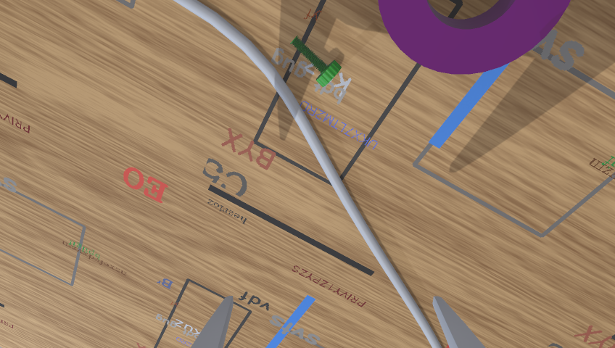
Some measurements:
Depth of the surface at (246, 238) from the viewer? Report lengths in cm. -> I'd estimate 25.2 cm.
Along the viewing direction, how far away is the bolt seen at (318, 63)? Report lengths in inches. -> Roughly 7.0 in.
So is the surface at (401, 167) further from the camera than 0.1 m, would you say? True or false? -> True
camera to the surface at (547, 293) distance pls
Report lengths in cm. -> 22.6 cm or so.
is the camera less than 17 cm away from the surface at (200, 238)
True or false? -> False
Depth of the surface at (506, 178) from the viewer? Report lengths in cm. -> Close to 19.6 cm.
